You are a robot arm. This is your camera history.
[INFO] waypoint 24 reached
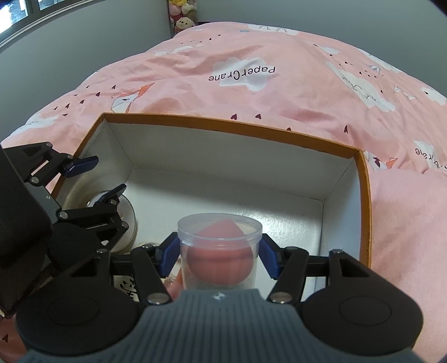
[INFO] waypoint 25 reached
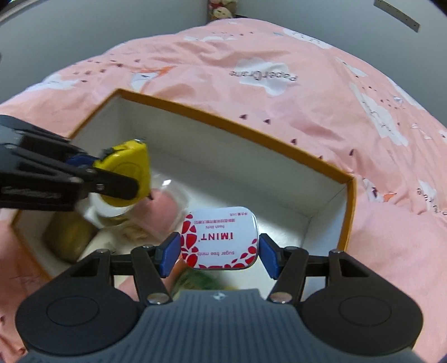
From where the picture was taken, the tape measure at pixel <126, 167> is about 15.5 cm away.
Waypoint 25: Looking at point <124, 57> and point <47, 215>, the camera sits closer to point <47, 215>.
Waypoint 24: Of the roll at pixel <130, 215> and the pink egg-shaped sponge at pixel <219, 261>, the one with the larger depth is the roll.
